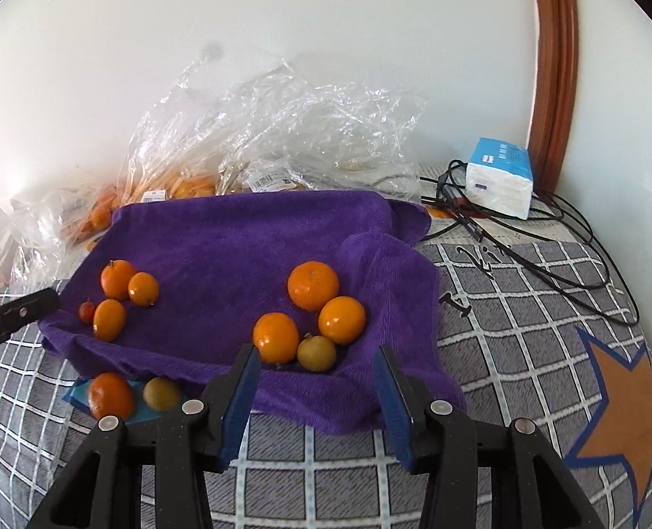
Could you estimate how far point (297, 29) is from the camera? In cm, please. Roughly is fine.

Roughly 31 cm.

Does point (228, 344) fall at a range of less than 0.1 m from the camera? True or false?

false

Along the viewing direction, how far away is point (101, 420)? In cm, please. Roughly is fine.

Around 6 cm.

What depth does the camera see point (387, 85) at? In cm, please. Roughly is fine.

Somewhere near 37 cm.

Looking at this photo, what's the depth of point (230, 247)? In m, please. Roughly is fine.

The camera is 0.29 m from point (230, 247).

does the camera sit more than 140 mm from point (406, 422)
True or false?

false

